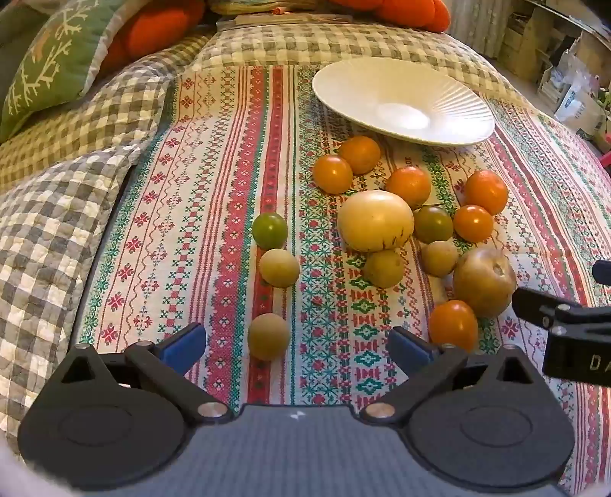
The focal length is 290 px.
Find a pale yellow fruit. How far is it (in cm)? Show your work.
Position in the image: (278, 266)
Endpoints: (258, 268), (299, 268)
Size in the image = 299 - 258 = 41 px
Actual size ~ 2.8 cm
Depth = focal length * actual size / size in the image = 290 * 2.8 / 41 = 19.8 cm
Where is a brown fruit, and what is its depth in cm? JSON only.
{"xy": [484, 282], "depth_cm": 15.5}
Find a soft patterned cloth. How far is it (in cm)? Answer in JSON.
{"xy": [244, 138], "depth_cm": 29.6}
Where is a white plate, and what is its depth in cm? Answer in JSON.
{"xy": [401, 99], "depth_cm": 30.9}
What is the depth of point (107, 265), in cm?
22.1
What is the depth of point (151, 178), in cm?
27.8
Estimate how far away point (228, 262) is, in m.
0.216
